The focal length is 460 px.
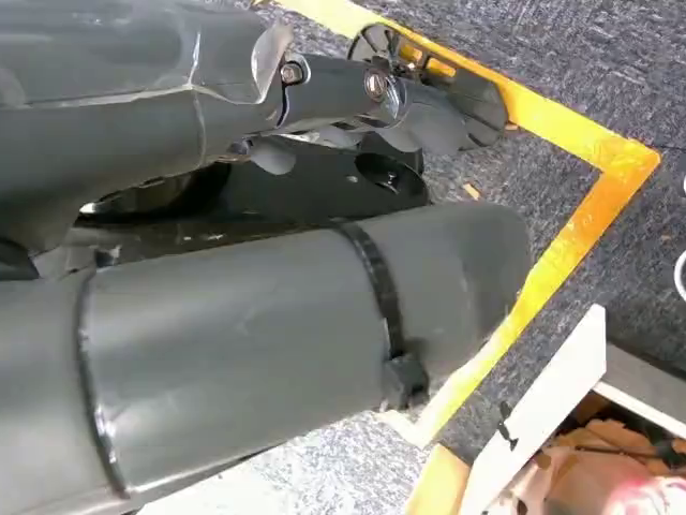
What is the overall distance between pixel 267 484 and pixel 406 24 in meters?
1.159

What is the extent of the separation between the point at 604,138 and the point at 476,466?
59.9 cm

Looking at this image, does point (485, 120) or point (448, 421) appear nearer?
point (485, 120)

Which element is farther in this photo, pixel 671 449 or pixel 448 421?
pixel 448 421

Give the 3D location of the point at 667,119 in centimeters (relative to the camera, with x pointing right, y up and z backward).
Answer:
(37.3, 15.9, -51.6)

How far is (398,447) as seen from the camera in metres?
0.951

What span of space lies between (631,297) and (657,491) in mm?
285

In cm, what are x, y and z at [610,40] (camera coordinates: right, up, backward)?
(30.4, 24.7, -51.1)

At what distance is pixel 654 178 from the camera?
542 millimetres

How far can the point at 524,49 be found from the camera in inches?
21.91

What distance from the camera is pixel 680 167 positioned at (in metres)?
0.526

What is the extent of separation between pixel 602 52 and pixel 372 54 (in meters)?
0.287

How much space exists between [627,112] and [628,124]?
0.015m

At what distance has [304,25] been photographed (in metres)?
0.684

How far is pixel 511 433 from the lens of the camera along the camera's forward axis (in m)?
0.681

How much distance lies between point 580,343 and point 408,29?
1.602ft

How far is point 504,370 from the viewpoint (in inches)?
29.52

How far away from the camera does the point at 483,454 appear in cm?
81.9

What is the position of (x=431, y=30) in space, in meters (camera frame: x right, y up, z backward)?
(0.116, 0.298, -0.600)

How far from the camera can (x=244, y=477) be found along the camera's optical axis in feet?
4.212

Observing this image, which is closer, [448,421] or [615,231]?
[615,231]
